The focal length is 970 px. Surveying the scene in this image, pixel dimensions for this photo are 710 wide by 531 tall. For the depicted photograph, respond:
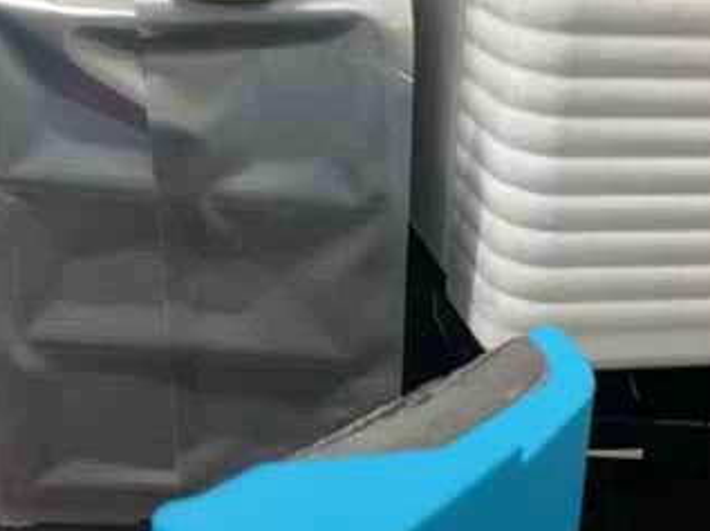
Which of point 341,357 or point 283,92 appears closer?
point 283,92

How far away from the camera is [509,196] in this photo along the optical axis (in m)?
0.19

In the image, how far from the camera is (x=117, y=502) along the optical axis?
23.7 cm

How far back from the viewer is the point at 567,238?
0.19 metres

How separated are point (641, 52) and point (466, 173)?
0.158 ft

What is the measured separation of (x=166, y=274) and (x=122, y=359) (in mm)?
25

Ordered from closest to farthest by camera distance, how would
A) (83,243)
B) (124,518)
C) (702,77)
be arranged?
(702,77) < (83,243) < (124,518)

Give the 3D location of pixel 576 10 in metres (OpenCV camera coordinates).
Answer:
(0.039, -0.045, 0.169)

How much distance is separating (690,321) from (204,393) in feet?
0.35

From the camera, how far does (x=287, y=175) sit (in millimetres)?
199

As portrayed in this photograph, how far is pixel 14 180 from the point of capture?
20.4cm

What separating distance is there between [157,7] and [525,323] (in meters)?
0.09

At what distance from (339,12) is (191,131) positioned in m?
0.04

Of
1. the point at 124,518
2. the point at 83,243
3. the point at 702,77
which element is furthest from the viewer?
the point at 124,518

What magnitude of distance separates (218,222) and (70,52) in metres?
0.04

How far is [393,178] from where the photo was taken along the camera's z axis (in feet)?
0.66

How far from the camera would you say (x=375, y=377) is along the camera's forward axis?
22.0 cm

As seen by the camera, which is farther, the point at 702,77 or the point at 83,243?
the point at 83,243

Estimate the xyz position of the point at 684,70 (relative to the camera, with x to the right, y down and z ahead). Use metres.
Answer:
(0.060, -0.036, 0.175)

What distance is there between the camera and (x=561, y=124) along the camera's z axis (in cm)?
17.8

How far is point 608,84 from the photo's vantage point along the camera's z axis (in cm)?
17.5

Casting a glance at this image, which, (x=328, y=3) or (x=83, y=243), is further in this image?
(x=83, y=243)

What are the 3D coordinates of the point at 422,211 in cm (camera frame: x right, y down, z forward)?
(1.7, -1.4, 24.5)
